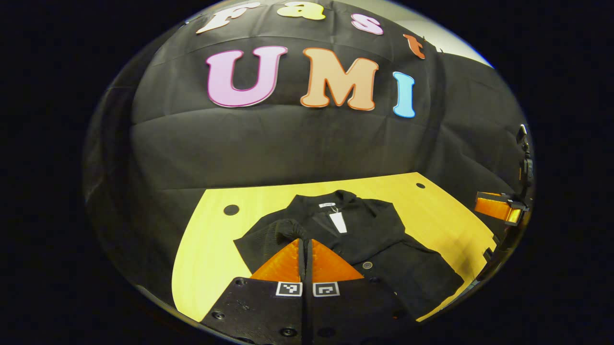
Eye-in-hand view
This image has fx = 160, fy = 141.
Q1. Is the surface at <183, 184> or is the surface at <227, 94> the farther one from the camera?
A1. The surface at <183, 184>

Q2. How much distance lies between the surface at <218, 169> and the surface at <183, 184>, point to point (millimetres)?
A2. 210 millimeters

Q3. What's the z-distance of the surface at <208, 243> from the camera (millimetres)?
A3. 288 millimeters

